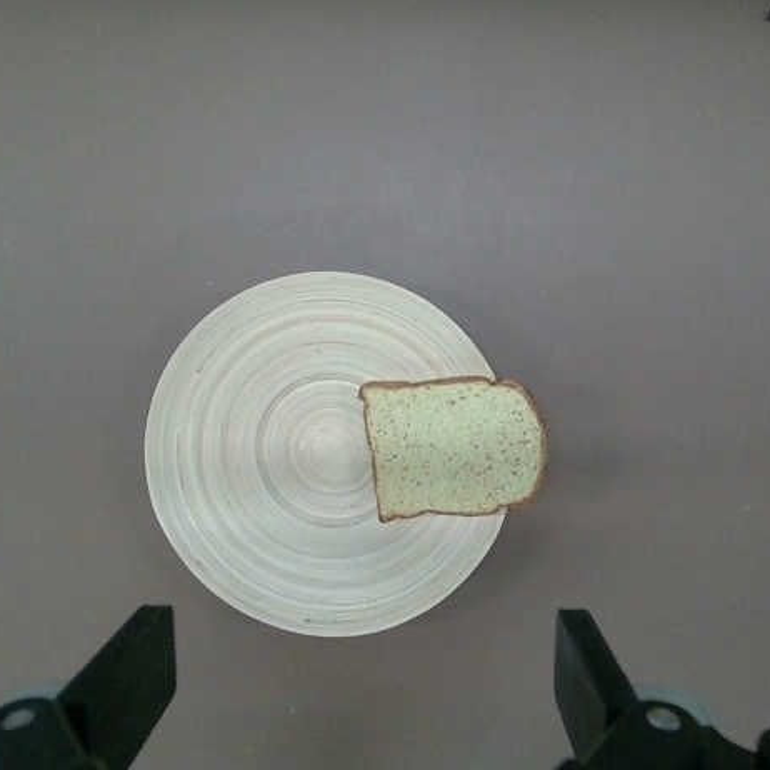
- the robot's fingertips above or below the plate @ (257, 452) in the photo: below
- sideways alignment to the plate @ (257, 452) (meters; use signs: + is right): -0.12
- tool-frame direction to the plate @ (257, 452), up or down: down
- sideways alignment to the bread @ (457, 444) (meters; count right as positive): +0.05
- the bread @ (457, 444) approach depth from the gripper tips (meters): 0.33
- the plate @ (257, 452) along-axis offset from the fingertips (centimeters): 38
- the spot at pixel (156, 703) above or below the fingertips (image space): below
